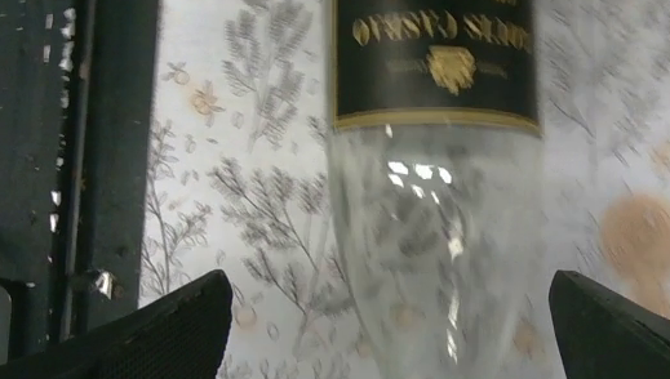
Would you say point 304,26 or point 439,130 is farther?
point 304,26

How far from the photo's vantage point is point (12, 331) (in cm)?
23.7

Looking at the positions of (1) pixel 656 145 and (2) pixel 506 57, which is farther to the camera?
(1) pixel 656 145

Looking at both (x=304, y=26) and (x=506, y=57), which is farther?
(x=304, y=26)

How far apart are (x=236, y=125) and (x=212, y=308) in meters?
0.130

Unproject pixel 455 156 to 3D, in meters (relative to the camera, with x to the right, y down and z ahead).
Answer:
(0.041, -0.011, 0.185)

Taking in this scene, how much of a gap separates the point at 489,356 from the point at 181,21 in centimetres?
20.7

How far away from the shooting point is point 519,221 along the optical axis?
0.260 m

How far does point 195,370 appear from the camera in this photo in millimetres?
127

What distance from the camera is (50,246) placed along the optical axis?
245 millimetres

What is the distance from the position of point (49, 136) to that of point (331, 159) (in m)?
0.118

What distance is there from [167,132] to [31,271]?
0.080 m

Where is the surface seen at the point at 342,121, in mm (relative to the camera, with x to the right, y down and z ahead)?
(3, -23, 196)

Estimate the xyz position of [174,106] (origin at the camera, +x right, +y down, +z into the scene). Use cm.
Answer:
(-6.9, -3.6, 25.4)

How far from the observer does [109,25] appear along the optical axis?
25.7 cm

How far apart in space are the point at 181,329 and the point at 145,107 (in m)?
0.158

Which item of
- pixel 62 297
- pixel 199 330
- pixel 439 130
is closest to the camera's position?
pixel 199 330

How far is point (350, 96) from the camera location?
0.193m

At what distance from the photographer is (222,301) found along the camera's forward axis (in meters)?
0.148

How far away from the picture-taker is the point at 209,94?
25.6cm

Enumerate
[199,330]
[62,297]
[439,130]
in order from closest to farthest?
[199,330] → [439,130] → [62,297]

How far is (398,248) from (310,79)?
3.41 inches

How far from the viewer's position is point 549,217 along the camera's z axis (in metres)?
0.261
